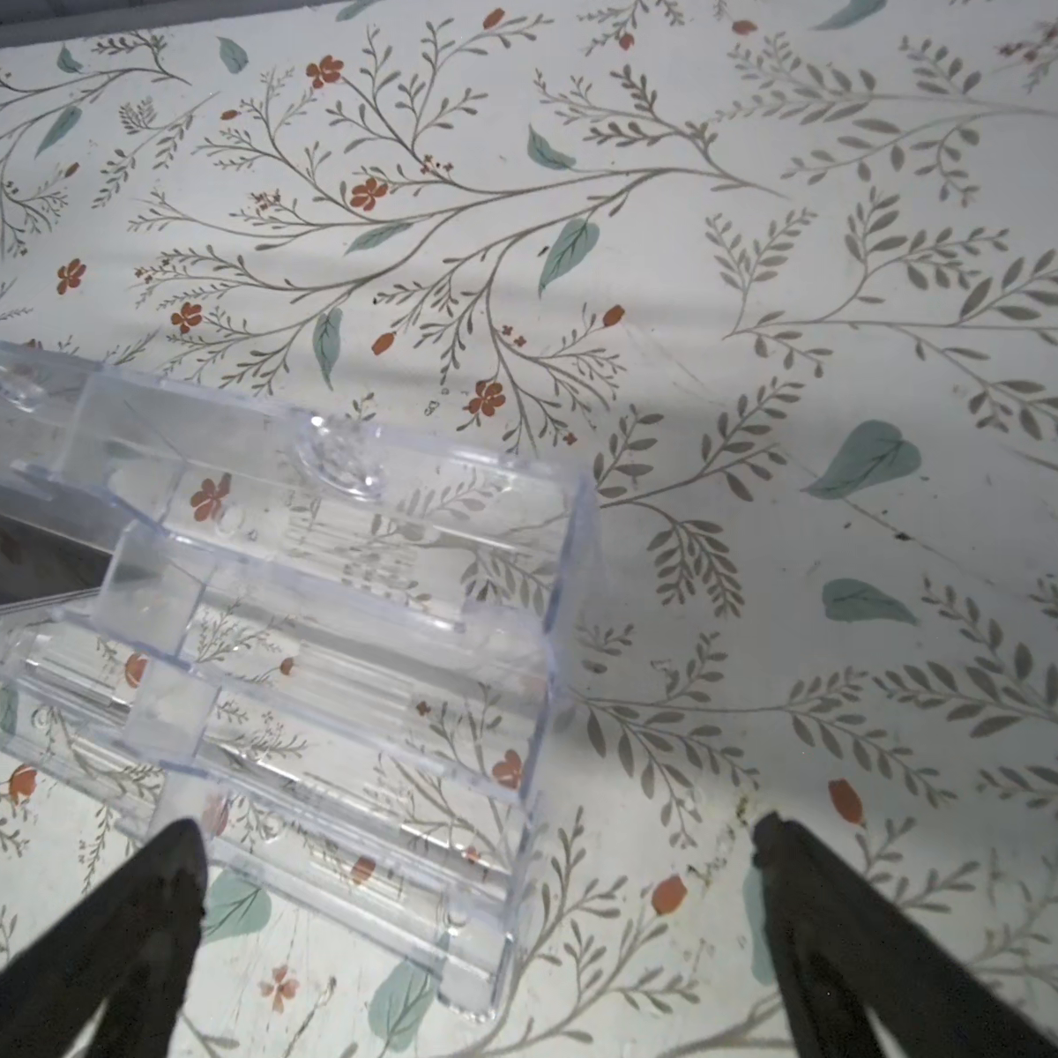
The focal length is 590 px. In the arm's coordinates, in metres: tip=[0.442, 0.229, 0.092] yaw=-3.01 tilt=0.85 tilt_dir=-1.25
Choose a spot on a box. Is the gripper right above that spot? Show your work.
Box: at (496, 915)
Going straight down, the gripper lands at: (552, 818)
Error right in the image ≈ -0.016 m
Error up in the image ≈ -0.022 m
Image right, in the arm's axes = (cos(yaw), sin(yaw)) = (cos(-3.01), sin(-3.01)) = (-0.991, -0.131)
Image up, in the arm's axes = (-sin(yaw), cos(yaw)) = (0.131, -0.991)
Move = error right × image right + error up × image up = -0.016 × (-0.991, -0.131) + (-0.022) × (0.131, -0.991) = (0.013, 0.024) m
Goal = tip + move = (0.442, 0.229) + (0.013, 0.024) = (0.455, 0.253) m
Distance to move = √(0.013² + 0.024²) = 0.027 m
Lined up (within 0.02 m)? 0.027 ≥ 0.02, so no
